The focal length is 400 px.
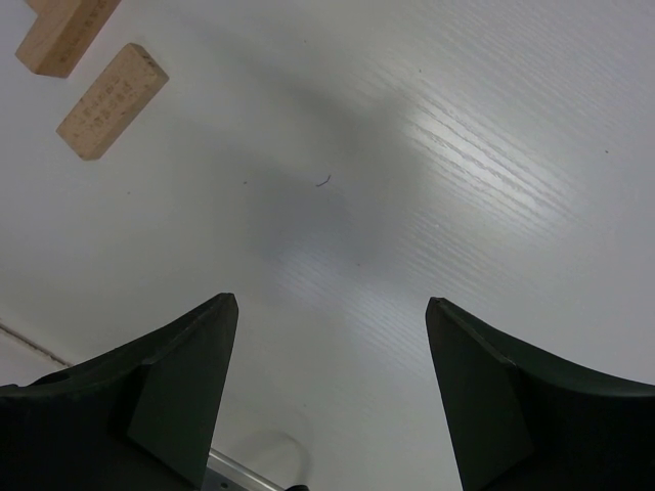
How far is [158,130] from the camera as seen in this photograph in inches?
9.85

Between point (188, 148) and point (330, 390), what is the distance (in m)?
0.193

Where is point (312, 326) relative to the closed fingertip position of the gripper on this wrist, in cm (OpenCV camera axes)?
(-1.3, 3.1, 13.1)

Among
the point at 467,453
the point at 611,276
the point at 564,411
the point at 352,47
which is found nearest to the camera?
the point at 564,411

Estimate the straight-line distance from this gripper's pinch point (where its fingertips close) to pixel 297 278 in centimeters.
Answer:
12.3

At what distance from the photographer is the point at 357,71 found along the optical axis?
0.742ft

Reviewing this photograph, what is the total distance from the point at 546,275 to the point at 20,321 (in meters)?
0.381

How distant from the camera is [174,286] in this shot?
283 millimetres

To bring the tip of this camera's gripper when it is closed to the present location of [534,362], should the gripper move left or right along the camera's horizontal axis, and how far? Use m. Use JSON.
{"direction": "right", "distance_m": 0.045}

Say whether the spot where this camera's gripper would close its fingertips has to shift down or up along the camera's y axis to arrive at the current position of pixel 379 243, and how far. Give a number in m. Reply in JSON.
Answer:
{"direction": "up", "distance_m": 0.026}

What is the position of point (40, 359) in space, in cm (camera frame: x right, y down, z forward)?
(-23.0, 8.5, 31.1)

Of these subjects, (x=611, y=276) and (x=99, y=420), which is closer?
(x=99, y=420)

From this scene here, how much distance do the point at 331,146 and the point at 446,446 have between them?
0.762 ft

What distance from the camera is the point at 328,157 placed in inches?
9.56

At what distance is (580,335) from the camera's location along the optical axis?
0.258m

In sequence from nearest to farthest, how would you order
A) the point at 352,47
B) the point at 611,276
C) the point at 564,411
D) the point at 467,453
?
the point at 564,411 < the point at 467,453 < the point at 352,47 < the point at 611,276

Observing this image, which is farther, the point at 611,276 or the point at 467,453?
the point at 611,276

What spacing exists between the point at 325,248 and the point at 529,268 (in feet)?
0.419

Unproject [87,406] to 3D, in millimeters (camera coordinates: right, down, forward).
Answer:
(-38, 24, 61)

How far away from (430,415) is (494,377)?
0.744 feet

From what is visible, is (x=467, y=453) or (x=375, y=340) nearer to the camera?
(x=467, y=453)

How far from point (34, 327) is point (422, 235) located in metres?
0.301

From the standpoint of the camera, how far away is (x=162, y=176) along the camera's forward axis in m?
0.259

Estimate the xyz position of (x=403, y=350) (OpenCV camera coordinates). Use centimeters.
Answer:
(4.7, 6.9, 27.7)

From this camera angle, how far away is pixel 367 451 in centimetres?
30.8

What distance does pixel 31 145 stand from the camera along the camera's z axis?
264mm

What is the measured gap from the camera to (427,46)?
0.218 m
